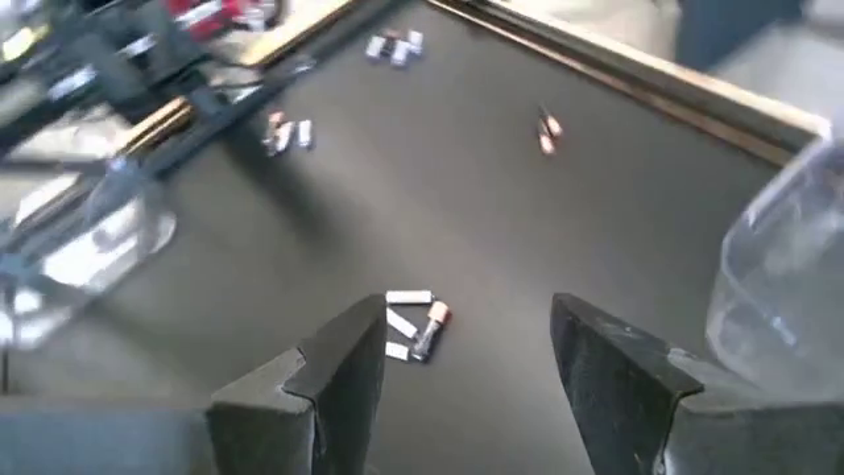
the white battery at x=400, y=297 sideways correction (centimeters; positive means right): -3.7
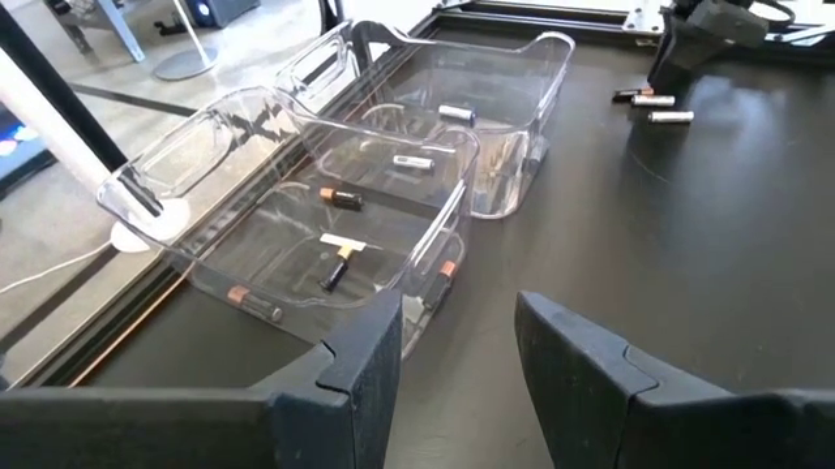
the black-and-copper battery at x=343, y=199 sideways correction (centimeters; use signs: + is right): -8.8
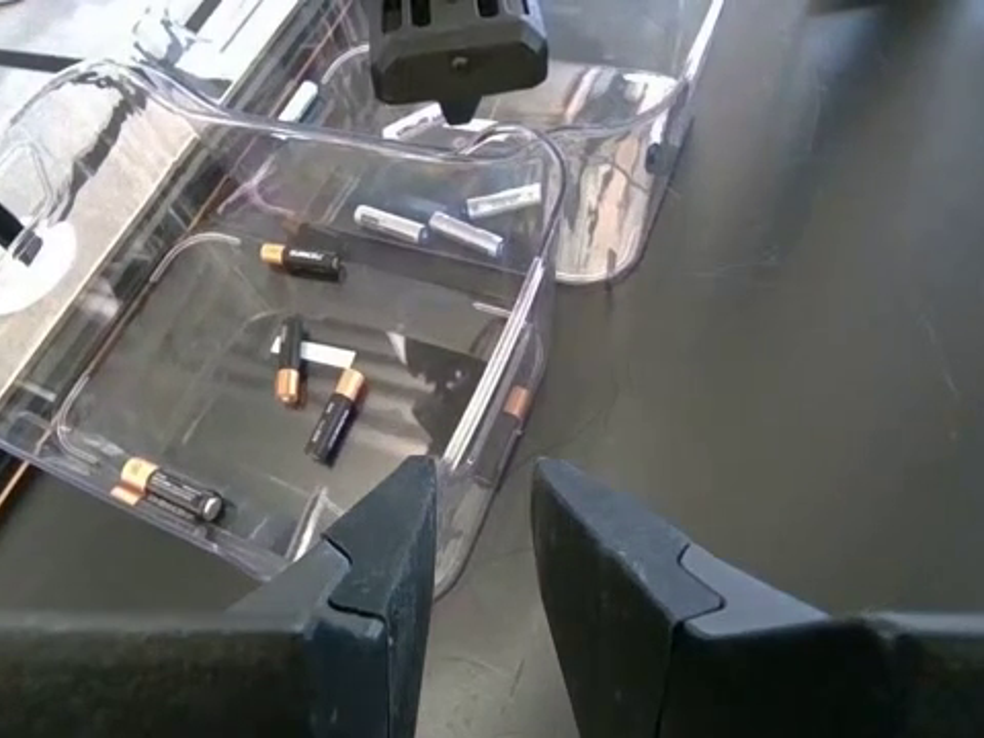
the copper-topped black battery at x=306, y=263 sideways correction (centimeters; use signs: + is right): -7.3
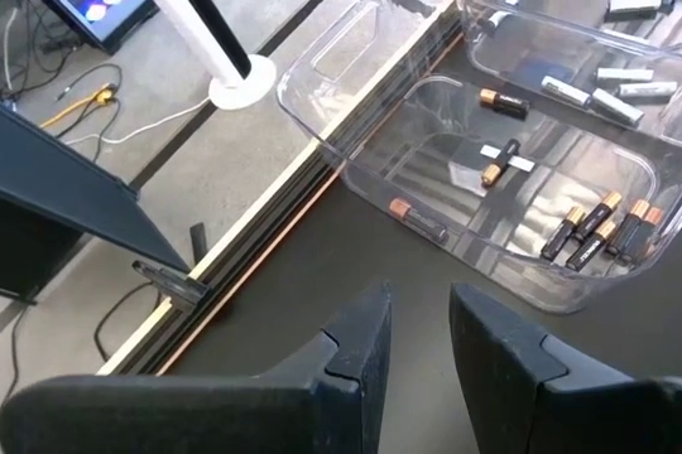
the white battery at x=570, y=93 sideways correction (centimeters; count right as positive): +14.6
